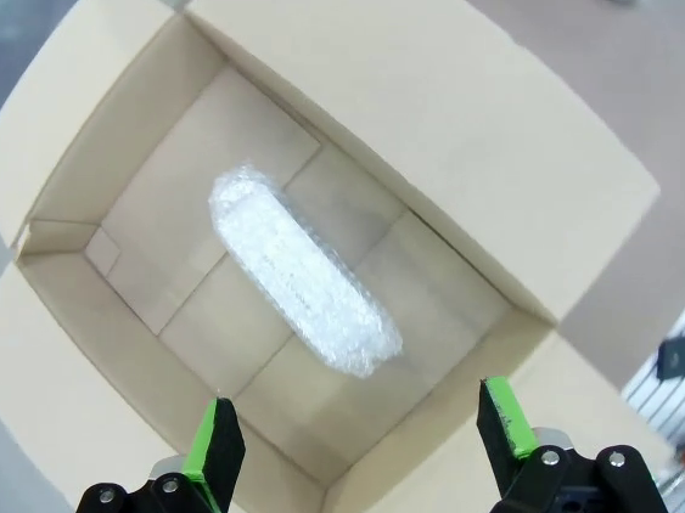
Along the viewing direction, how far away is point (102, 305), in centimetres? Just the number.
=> 36.6
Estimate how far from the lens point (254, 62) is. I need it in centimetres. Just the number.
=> 29.0
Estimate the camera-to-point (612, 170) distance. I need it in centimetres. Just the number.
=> 24.6
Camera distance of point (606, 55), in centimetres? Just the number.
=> 34.4
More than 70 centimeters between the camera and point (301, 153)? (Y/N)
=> N
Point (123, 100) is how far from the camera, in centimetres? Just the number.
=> 30.3
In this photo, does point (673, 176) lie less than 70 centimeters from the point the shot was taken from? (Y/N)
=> Y
